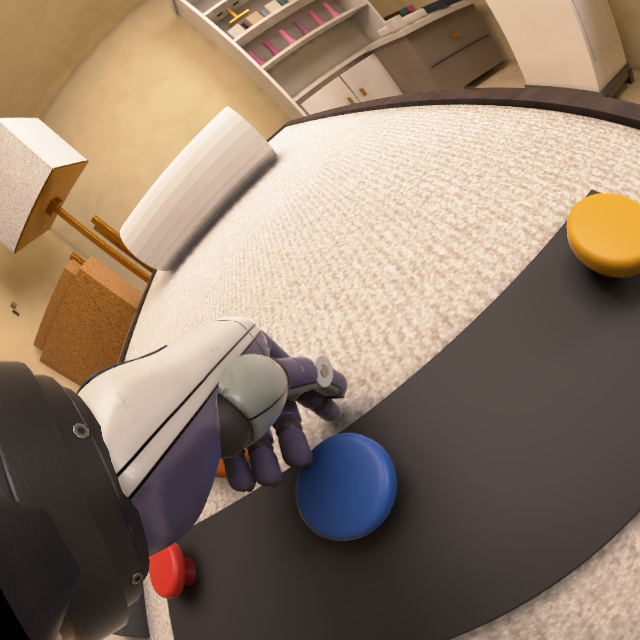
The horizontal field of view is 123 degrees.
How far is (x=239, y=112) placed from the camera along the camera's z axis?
245.2cm

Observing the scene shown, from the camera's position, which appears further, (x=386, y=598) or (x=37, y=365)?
(x=37, y=365)

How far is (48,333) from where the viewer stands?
148.1 centimetres

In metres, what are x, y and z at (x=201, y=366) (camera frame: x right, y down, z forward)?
(-0.033, 0.013, 0.079)

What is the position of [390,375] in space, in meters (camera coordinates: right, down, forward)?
(0.044, 0.034, 0.180)

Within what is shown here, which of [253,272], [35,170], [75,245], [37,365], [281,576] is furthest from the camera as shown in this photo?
[75,245]

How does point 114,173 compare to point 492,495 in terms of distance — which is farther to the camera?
point 114,173

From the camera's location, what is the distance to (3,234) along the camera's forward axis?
1035 millimetres

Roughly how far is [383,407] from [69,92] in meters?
3.823

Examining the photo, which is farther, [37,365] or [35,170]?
[37,365]

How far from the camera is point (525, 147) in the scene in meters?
0.198

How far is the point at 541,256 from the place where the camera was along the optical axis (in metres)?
0.135

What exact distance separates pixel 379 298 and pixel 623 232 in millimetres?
171

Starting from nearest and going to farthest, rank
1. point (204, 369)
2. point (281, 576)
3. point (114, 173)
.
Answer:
point (204, 369)
point (281, 576)
point (114, 173)

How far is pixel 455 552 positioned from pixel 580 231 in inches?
6.08

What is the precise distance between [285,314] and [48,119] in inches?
148.69

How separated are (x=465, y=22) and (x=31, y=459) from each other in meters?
3.272

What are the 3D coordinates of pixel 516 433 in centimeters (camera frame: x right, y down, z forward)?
(8.5, 4.9, 10.3)

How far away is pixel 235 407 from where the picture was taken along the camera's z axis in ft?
0.259

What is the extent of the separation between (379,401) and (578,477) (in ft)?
0.396

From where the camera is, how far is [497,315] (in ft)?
0.455

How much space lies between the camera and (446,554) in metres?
0.091

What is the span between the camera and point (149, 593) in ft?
0.618
